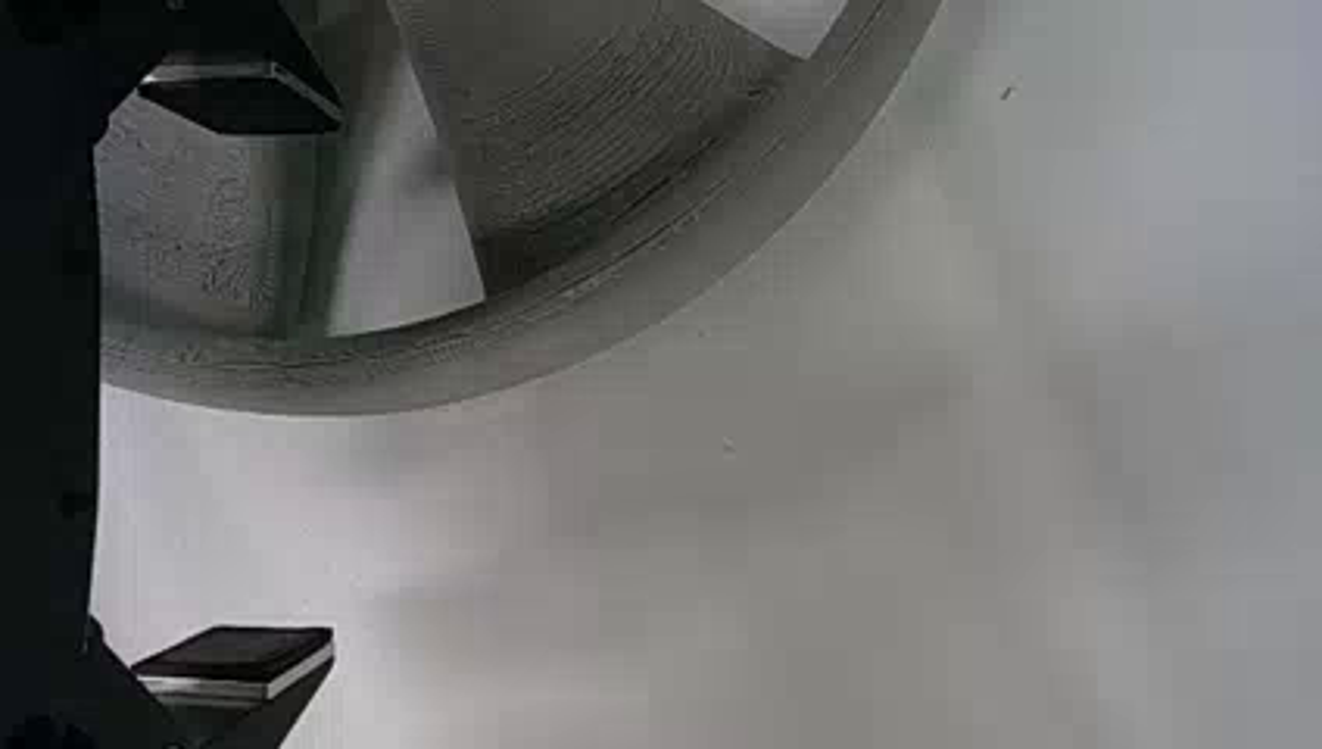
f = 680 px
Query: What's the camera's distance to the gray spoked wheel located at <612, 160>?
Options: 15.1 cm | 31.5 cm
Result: 15.1 cm
